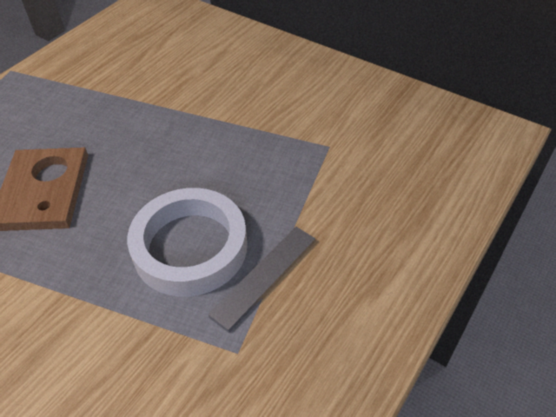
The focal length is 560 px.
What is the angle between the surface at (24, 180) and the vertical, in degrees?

90 degrees

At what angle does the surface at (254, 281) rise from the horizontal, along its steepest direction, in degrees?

0 degrees

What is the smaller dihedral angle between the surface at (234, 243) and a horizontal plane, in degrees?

0 degrees

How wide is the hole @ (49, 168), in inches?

1.4 inches

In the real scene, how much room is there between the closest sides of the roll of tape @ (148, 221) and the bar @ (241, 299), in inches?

0.4 inches

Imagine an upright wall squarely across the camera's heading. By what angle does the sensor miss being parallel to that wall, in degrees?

50 degrees

